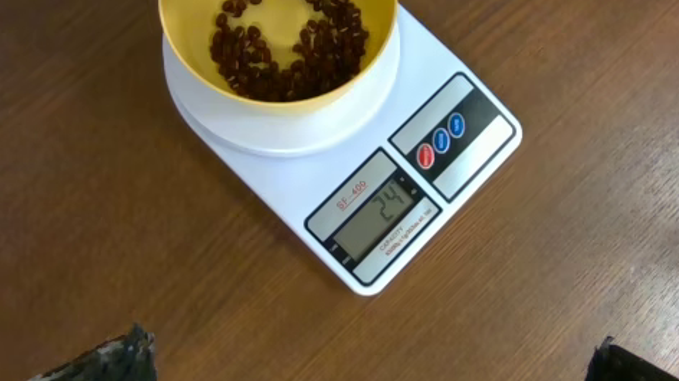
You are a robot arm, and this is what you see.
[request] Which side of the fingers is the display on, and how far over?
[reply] 0.6 centimetres to the right
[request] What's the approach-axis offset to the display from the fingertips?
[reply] ~18.7 centimetres
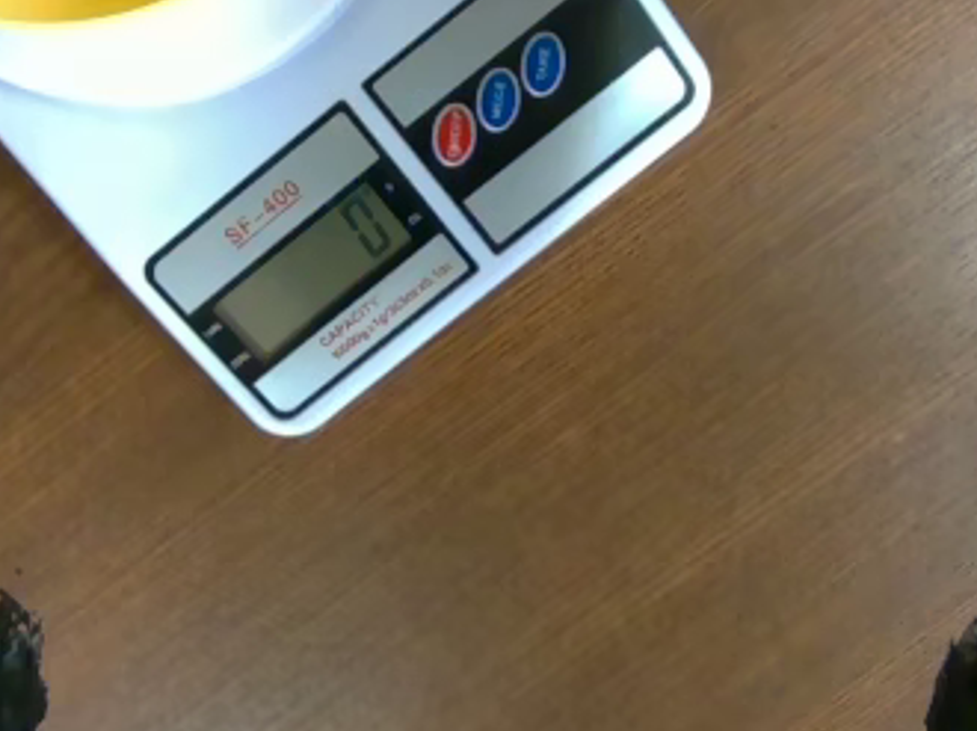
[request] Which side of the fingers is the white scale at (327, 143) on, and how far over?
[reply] 4.4 centimetres to the left
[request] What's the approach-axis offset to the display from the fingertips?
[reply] ~16.5 centimetres
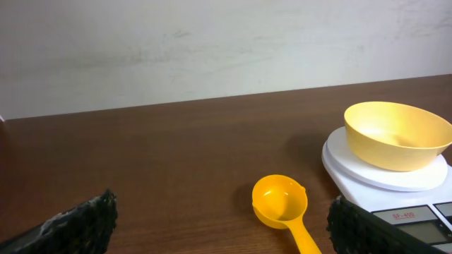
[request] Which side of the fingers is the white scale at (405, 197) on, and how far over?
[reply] 21.1 centimetres to the right
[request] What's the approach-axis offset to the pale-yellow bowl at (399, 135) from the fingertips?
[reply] ~22.7 centimetres
